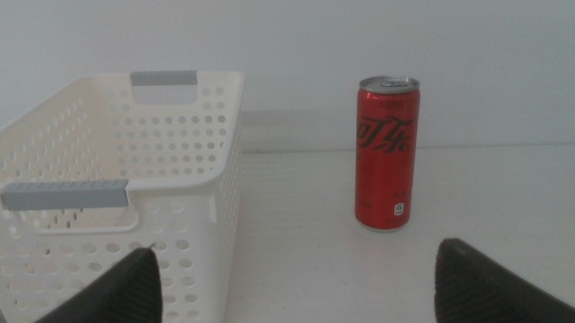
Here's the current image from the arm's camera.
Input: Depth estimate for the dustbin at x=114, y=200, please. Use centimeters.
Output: 26.4 cm.
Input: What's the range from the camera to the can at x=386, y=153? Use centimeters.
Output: 40.3 cm.
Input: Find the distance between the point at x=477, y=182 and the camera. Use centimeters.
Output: 54.6 cm.
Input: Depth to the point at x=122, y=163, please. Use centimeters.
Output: 53.4 cm.
